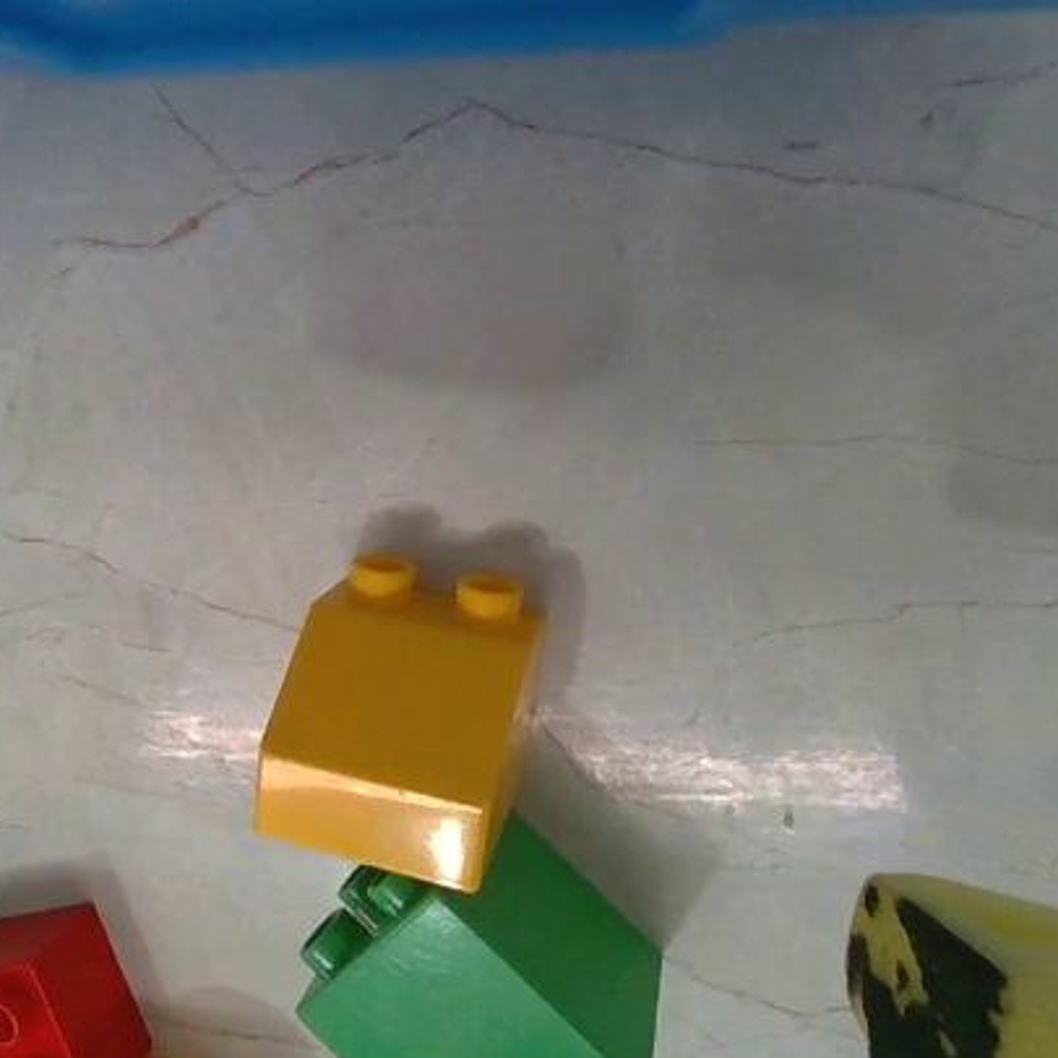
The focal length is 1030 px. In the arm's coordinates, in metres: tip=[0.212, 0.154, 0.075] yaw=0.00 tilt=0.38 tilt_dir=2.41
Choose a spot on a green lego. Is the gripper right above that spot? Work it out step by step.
Green lego: pixel (493, 1009)
Where the gripper would land: (492, 759)
Error right in the picture: about 0.001 m
Error up in the picture: about -0.034 m
Picture right, in the arm's axes = (cos(yaw), sin(yaw)) = (cos(0.00), sin(0.00)) = (1.000, 0.000)
Picture up, in the arm's axes = (-sin(yaw), cos(yaw)) = (0.000, 1.000)
Move = error right * picture right + error up * picture up = 0.001 * (1.000, 0.000) + (-0.034) * (0.000, 1.000) = (0.001, -0.034) m
Goal = tip + move = (0.212, 0.154) + (0.001, -0.034) = (0.213, 0.120) m
Length of the move = sqrt(0.001^2 + (-0.034)^2) = 0.034 m
Lined up (within 0.02 m)? 0.034 >= 0.02, so no
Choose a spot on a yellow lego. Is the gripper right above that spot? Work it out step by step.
Yellow lego: pixel (394, 736)
Where the gripper would land: (492, 759)
Error right in the picture: about -0.013 m
Error up in the picture: about 0.001 m
Picture right, in the arm's axes = (cos(yaw), sin(yaw)) = (cos(0.00), sin(0.00)) = (1.000, 0.000)
Picture up, in the arm's axes = (-sin(yaw), cos(yaw)) = (0.000, 1.000)
Move = error right * picture right + error up * picture up = -0.013 * (1.000, 0.000) + 0.001 * (0.000, 1.000) = (-0.013, 0.001) m
Goal = tip + move = (0.212, 0.154) + (-0.013, 0.001) = (0.199, 0.155) m
Length of the move = sqrt((-0.013)^2 + 0.001^2) = 0.013 m
Lined up (within 0.02 m)? 0.013 < 0.02, so yes
